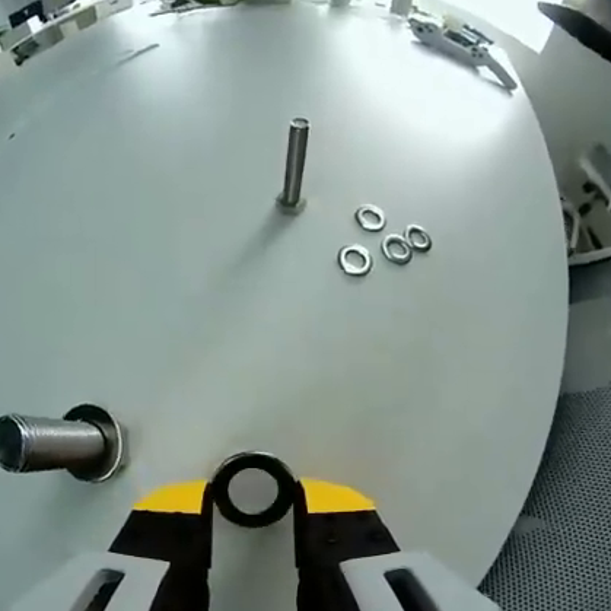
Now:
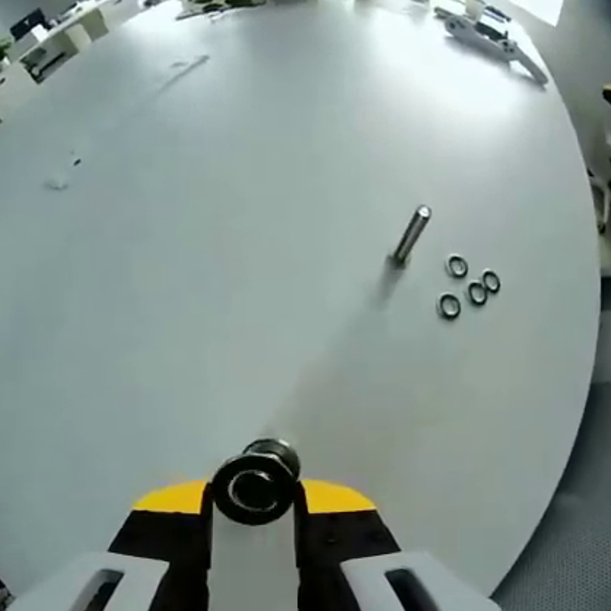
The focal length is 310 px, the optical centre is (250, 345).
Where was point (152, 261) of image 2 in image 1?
[35, 219]
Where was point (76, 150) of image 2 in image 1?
[14, 125]
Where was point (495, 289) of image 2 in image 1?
[424, 247]
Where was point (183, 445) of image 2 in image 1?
[19, 410]
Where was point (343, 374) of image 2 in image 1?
[195, 334]
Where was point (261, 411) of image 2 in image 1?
[95, 375]
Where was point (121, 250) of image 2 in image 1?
[15, 210]
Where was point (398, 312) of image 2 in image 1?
[280, 263]
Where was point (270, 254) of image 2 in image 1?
[140, 204]
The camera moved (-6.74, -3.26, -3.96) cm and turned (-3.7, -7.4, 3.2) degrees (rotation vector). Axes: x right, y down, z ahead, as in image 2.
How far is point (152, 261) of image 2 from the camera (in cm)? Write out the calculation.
Match in image 1: (35, 219)
Lens distortion: too large to triangulate
Depth ~ 23.3 cm
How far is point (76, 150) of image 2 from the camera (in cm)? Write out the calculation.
Match in image 1: (14, 125)
Lens distortion: too large to triangulate
Depth ~ 30.1 cm
